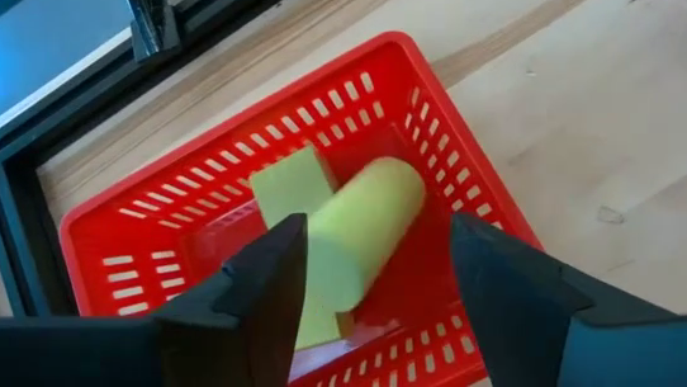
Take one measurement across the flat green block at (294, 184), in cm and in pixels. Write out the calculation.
True size ≈ 3.1 cm
Endpoints: (258, 201), (326, 171)
Size in the image = √((326 - 258)² + (201 - 171)²) = 74 px
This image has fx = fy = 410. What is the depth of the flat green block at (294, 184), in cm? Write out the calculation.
Distance = focal length × true size / size in the image = 410 × 3.1 / 74 = 17.2 cm
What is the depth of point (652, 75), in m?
0.18
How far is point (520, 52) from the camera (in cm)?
19.4
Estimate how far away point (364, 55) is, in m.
0.15
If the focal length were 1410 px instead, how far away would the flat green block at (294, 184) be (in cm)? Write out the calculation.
Distance = focal length × true size / size in the image = 1410 × 3.1 / 74 = 59.1 cm
